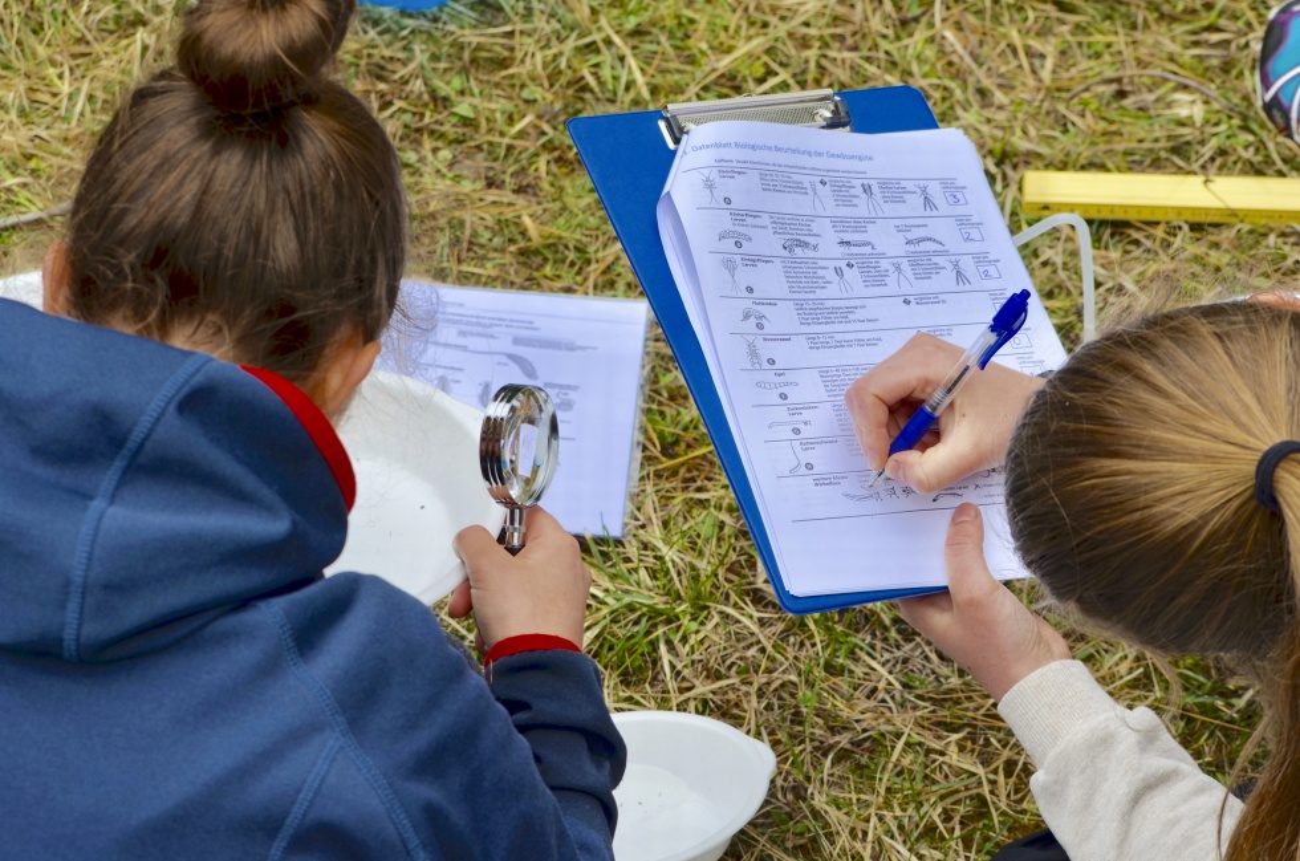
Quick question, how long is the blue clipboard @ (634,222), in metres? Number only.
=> 0.311
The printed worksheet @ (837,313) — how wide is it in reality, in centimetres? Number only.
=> 20.4
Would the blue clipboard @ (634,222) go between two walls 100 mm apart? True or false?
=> False.
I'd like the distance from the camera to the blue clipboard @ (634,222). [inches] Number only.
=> 46.2
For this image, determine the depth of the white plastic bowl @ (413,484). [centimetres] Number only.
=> 123.3
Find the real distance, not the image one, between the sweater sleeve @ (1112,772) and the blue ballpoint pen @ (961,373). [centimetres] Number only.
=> 24.0
